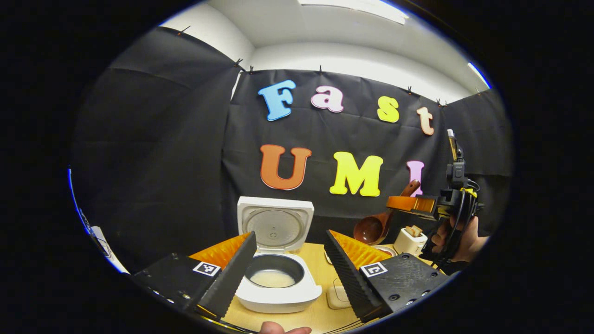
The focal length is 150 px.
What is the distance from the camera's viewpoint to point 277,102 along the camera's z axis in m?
0.916

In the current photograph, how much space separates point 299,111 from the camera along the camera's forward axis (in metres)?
0.913

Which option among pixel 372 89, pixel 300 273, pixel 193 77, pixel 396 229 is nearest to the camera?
pixel 300 273

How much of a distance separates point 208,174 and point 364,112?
1104mm

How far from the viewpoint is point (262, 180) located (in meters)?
0.902

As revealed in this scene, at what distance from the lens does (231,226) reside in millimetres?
887

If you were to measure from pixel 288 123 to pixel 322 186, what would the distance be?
50.2cm

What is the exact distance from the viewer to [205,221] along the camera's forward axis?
74.7cm

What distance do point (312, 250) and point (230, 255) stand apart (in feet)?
2.396

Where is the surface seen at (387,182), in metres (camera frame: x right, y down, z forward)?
(0.594, 0.101, 0.830)

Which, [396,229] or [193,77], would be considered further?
[396,229]

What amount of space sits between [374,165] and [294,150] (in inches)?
20.53

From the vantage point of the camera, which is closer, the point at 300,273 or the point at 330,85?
the point at 300,273

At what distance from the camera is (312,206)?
1.395 ft

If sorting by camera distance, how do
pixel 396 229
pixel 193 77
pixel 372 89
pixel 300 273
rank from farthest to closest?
1. pixel 372 89
2. pixel 396 229
3. pixel 193 77
4. pixel 300 273

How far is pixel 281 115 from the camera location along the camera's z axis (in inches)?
36.08

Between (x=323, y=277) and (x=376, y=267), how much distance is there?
22.88 inches

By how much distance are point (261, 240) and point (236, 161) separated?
0.621 m

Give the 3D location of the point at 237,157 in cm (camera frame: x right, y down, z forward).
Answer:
(-37.7, -8.0, 90.1)

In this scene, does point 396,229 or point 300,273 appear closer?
point 300,273

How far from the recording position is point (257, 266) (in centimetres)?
40.1

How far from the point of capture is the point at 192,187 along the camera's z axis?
68.0 centimetres

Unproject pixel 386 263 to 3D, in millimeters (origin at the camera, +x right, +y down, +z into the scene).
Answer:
(58, 69, 63)
